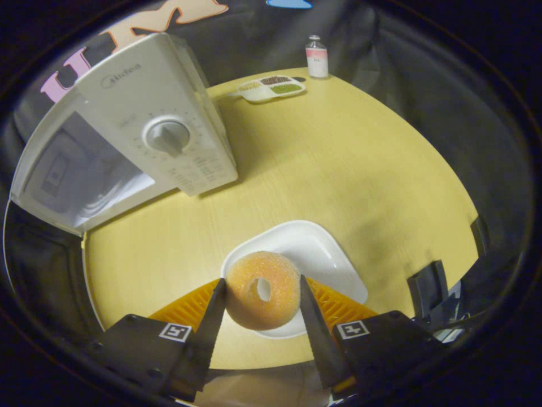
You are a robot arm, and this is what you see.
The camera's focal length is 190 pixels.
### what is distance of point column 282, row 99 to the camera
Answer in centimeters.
About 33.9 cm.

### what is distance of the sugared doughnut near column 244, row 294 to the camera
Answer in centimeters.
About 11.7 cm.

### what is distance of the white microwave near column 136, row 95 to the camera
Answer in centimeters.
About 8.5 cm.

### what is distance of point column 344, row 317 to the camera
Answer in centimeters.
About 7.6 cm.

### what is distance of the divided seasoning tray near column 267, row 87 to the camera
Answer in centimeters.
About 35.9 cm.

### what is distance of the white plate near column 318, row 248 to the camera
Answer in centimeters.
About 19.1 cm.

